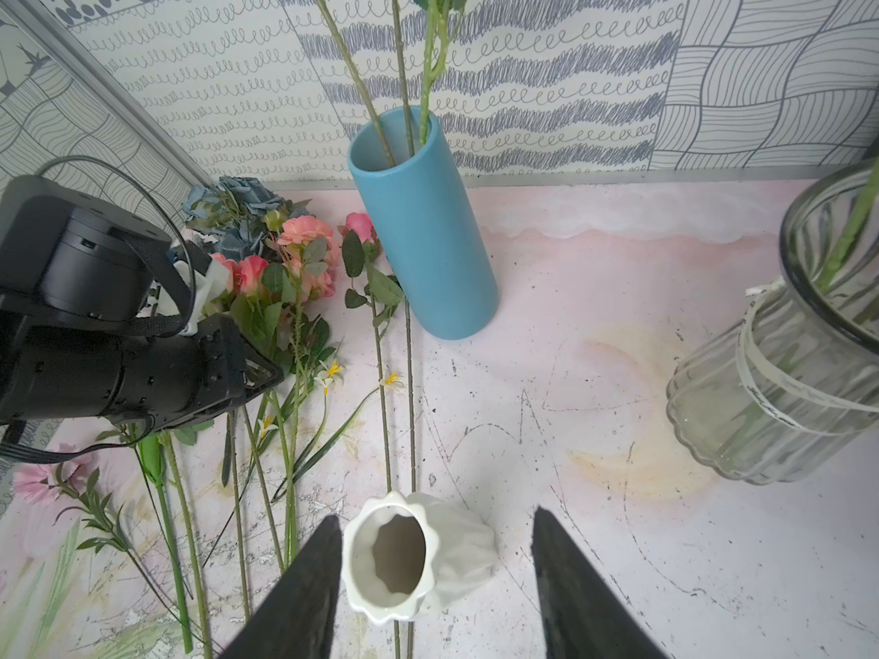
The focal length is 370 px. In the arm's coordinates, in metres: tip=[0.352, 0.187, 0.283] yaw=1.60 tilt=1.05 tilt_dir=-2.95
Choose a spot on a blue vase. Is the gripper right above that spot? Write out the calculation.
Blue vase: at (416, 202)
Spot straight below the gripper: (520, 563)
Gap right in the picture ≈ -0.032 m
Gap up in the picture ≈ 0.202 m
Picture right, in the arm's axes = (cos(yaw), sin(yaw)) = (cos(1.60), sin(1.60)) = (-0.029, 1.000)
Picture up, in the arm's axes = (-sin(yaw), cos(yaw)) = (-1.000, -0.029)
Move = gap right × picture right + gap up × picture up = -0.032 × (-0.029, 1.000) + 0.202 × (-1.000, -0.029) = (-0.201, -0.038) m
Goal = tip + move = (0.352, 0.187) + (-0.201, -0.038) = (0.151, 0.149) m
Distance to move = √((-0.201)² + (-0.038)²) = 0.205 m
Lined up (within 0.02 m)? 0.205 ≥ 0.02, so no
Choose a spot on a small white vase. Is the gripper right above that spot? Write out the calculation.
Small white vase: at (401, 561)
Spot straight below the gripper: (520, 563)
Gap right in the picture ≈ -0.047 m
Gap up in the picture ≈ -0.003 m
Picture right, in the arm's axes = (cos(yaw), sin(yaw)) = (cos(1.60), sin(1.60)) = (-0.029, 1.000)
Picture up, in the arm's axes = (-sin(yaw), cos(yaw)) = (-1.000, -0.029)
Move = gap right × picture right + gap up × picture up = -0.047 × (-0.029, 1.000) + (-0.003) × (-1.000, -0.029) = (0.004, -0.047) m
Goal = tip + move = (0.352, 0.187) + (0.004, -0.047) = (0.356, 0.140) m
Distance to move = √(0.004² + (-0.047)²) = 0.047 m
Lined up (within 0.02 m)? 0.047 ≥ 0.02, so no
